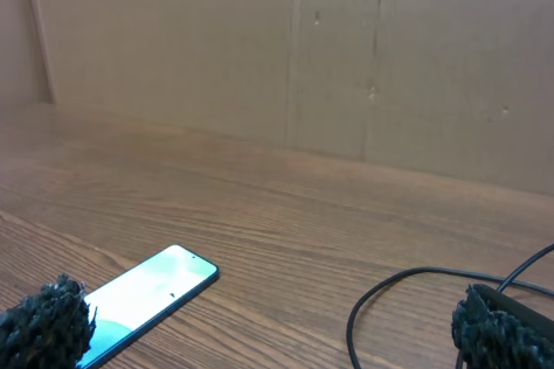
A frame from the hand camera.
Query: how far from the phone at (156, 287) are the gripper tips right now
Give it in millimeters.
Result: About 301mm
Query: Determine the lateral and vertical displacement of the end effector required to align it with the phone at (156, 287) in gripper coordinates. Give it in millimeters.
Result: 120mm left / 186mm down
